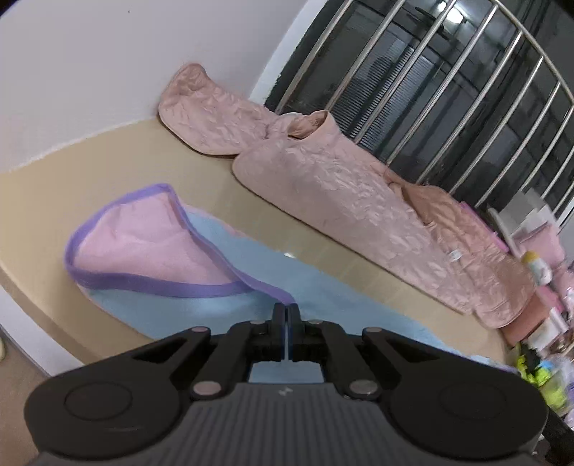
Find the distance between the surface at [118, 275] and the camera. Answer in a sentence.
The camera is separated from the surface at [118, 275] by 158 mm.
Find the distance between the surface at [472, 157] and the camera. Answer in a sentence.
The camera is separated from the surface at [472, 157] by 761 mm.
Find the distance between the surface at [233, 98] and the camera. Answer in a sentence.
The camera is separated from the surface at [233, 98] by 568 mm.
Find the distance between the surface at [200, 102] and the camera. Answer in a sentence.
The camera is separated from the surface at [200, 102] by 458 mm.
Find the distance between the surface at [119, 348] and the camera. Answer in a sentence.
The camera is separated from the surface at [119, 348] by 131 mm.
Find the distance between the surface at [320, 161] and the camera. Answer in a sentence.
The camera is separated from the surface at [320, 161] by 587 mm.
